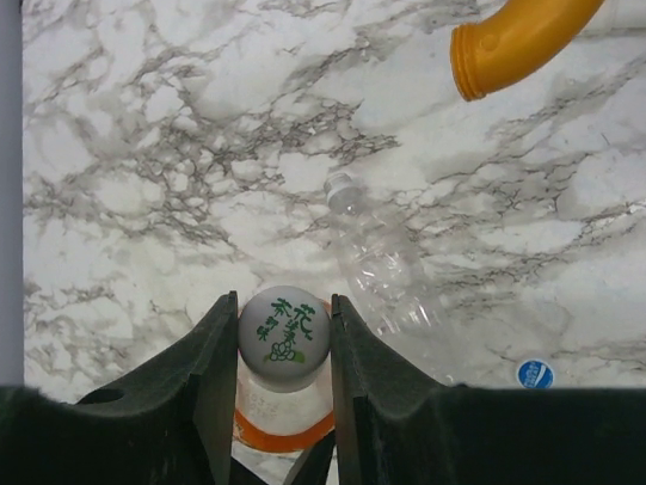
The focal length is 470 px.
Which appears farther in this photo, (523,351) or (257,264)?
(257,264)

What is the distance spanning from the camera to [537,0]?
11.2 centimetres

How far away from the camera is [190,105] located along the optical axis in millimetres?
530

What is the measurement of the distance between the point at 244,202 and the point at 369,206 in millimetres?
140

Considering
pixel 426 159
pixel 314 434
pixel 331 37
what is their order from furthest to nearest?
pixel 331 37, pixel 426 159, pixel 314 434

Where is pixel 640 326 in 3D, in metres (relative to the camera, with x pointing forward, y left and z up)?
(0.353, -0.237, -0.063)

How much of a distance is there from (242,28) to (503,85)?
44.1cm

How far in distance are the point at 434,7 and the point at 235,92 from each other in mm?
216

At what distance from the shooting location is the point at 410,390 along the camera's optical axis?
0.250ft

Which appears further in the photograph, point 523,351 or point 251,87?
point 251,87

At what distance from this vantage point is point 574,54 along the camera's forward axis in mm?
372

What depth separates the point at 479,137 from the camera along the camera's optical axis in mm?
401

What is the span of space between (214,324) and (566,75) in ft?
1.22

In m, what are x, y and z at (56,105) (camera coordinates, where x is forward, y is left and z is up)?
(0.627, 0.365, 0.188)

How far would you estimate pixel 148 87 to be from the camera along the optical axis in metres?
0.56

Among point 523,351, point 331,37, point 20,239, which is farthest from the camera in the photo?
point 20,239

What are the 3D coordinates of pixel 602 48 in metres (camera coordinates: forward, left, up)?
(0.365, -0.215, 0.149)

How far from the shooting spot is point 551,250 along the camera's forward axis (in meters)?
0.38

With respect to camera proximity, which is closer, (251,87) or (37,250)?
(251,87)

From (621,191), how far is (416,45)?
20.9cm

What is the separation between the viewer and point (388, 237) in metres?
0.43

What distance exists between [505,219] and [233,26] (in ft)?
1.14

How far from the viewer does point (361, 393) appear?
7.4 cm
